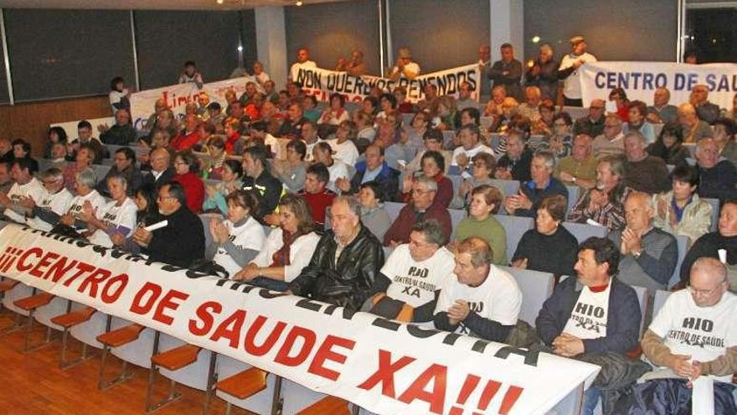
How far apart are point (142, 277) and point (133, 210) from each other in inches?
54.7

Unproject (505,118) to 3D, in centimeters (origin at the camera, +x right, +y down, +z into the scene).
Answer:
(172, -111, 1012)

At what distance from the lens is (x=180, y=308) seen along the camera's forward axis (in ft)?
15.9

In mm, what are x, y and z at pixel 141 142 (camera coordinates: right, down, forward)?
(-2874, -815, 10188)

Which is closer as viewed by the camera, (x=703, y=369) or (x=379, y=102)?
(x=703, y=369)

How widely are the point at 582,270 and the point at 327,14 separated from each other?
1179cm

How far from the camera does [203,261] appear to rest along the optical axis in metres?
5.53

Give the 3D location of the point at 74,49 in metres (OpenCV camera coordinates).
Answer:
(-5.10, -2.75, 14.00)

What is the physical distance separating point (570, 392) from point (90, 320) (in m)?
3.66

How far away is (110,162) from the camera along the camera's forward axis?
10.2 m

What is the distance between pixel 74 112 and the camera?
1368 cm

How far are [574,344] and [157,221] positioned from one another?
3.28 meters

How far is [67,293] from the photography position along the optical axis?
5469 mm

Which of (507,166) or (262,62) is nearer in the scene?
(507,166)

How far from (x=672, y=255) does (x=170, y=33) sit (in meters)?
12.5

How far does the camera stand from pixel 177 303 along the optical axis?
4.87m

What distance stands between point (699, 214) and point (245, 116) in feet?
25.0

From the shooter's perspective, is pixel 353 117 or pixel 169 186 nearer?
pixel 169 186

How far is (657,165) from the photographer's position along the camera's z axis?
672 centimetres

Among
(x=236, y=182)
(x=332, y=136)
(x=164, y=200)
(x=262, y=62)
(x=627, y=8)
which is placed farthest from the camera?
(x=262, y=62)

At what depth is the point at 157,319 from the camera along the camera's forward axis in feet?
16.1

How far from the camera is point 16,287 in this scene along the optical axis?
6.54m

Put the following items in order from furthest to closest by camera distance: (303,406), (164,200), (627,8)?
(627,8) > (164,200) > (303,406)
